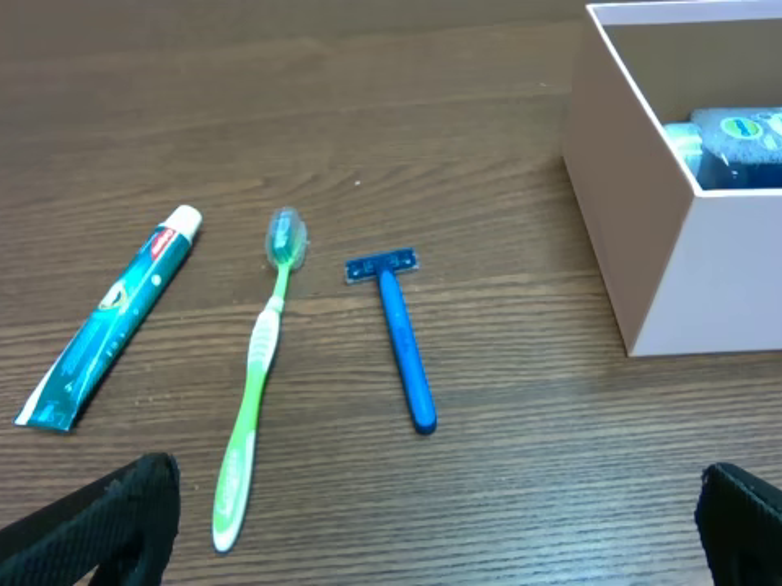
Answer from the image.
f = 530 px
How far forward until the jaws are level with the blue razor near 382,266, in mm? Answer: 209 millimetres
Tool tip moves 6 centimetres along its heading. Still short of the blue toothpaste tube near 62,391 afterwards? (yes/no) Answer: Yes
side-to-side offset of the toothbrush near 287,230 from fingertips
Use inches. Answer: Left by 3.6 inches
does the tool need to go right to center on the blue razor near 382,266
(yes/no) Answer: No
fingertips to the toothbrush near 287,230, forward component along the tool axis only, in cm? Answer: 22.1 centimetres
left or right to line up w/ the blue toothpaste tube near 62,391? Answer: Left
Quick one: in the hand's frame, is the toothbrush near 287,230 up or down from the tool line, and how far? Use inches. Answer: Down by 1.1 inches
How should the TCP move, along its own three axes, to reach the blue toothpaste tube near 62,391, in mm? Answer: Left by 181 millimetres, then down by 78 millimetres, then forward by 131 millimetres
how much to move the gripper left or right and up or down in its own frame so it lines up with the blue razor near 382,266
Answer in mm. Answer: Left by 37 millimetres, then down by 46 millimetres
